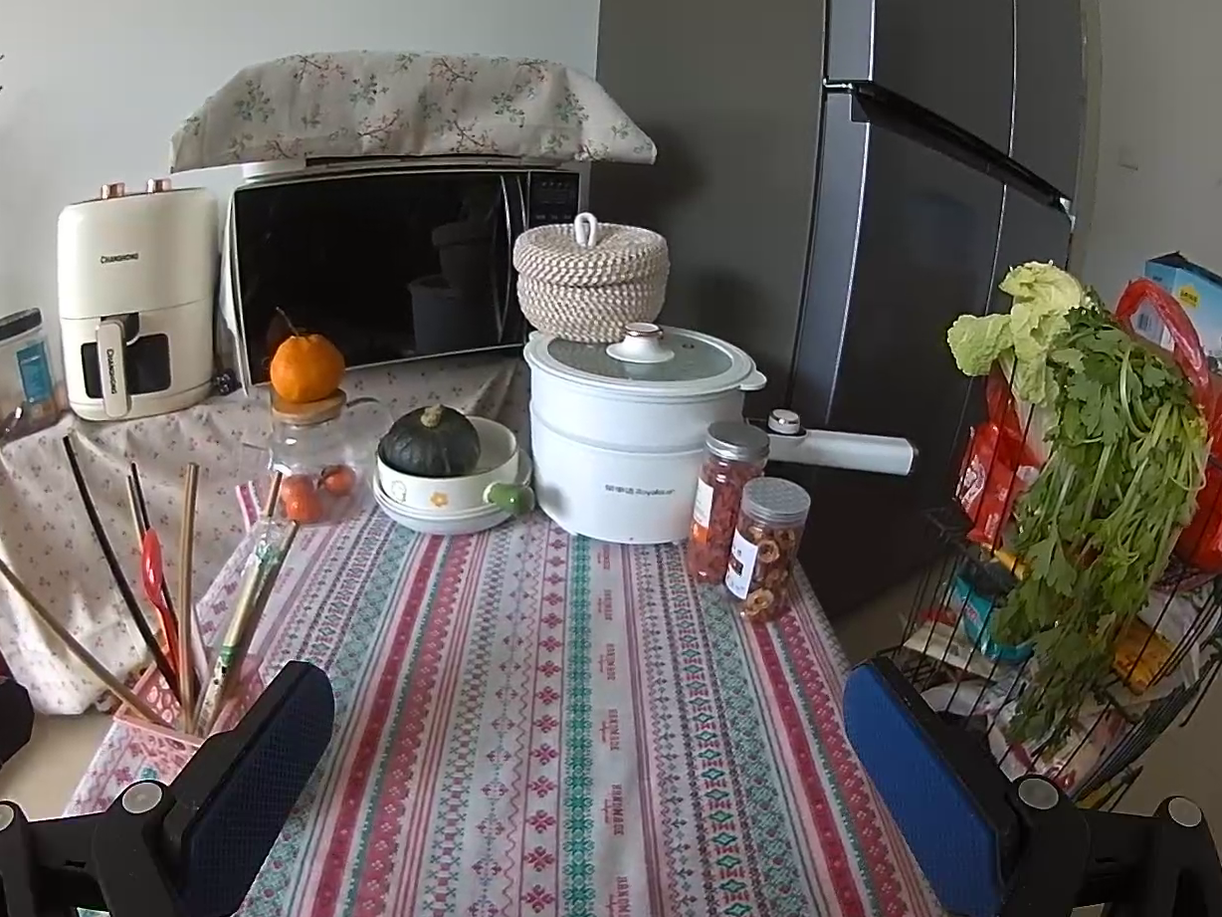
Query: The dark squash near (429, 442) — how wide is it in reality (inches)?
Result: 2.9
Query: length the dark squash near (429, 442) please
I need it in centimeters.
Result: 10.4
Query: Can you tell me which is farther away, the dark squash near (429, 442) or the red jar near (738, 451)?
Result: dark squash
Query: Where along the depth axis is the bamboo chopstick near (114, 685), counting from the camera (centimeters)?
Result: 24.8
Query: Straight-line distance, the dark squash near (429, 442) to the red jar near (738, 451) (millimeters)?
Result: 301
